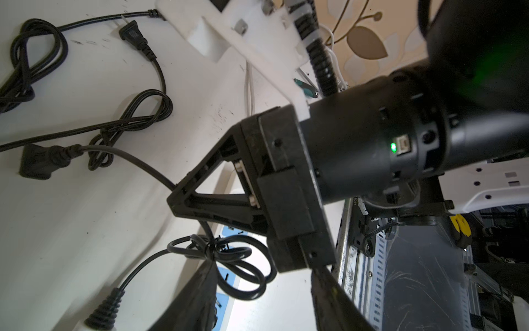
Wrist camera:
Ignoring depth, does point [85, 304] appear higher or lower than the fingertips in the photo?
Point [85, 304] is lower in the photo.
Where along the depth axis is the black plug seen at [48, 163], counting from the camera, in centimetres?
About 15.6 cm.
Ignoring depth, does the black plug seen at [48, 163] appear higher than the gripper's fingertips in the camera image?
Yes.
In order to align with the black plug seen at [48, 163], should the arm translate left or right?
I'm going with left.
